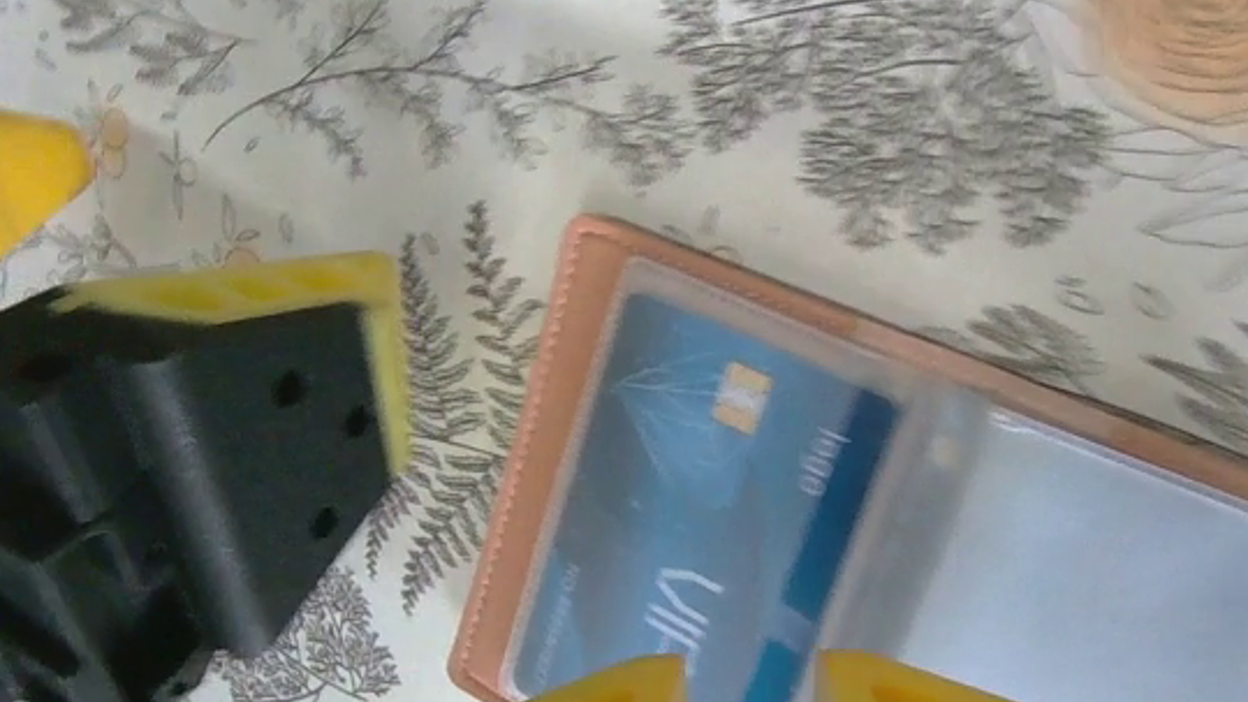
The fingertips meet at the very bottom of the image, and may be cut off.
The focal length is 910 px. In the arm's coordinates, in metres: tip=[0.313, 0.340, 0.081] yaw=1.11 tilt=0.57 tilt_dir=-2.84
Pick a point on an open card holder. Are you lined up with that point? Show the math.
Open card holder: pixel (1151, 587)
Spot straight below the gripper: (897, 554)
Gap right in the image ≈ 0.038 m
Gap up in the image ≈ -0.003 m
Image right, in the arm's axes = (cos(yaw), sin(yaw)) = (cos(1.11), sin(1.11)) = (0.445, 0.896)
Image up, in the arm's axes = (-sin(yaw), cos(yaw)) = (-0.896, 0.445)
Move = gap right * image right + gap up * image up = 0.038 * (0.445, 0.896) + (-0.003) * (-0.896, 0.445) = (0.020, 0.033) m
Goal = tip + move = (0.313, 0.340) + (0.020, 0.033) = (0.333, 0.373) m
Length of the move = sqrt(0.020^2 + 0.033^2) = 0.039 m
Lined up (within 0.02 m)? 0.039 >= 0.02, so no
